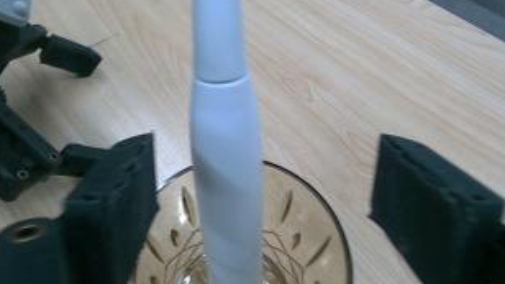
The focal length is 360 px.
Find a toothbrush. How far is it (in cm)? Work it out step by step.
Pixel: (225, 122)
Endpoints: (190, 136), (259, 132)
Size in the image = √((259 - 190)² + (136 - 132)²) = 69 px
Real size ≈ 2.1 cm
Distance = focal length · real size / size in the image = 360 · 2.1 / 69 = 11.0 cm
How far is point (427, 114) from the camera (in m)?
0.279
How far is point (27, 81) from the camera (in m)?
0.293
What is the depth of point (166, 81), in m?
0.295
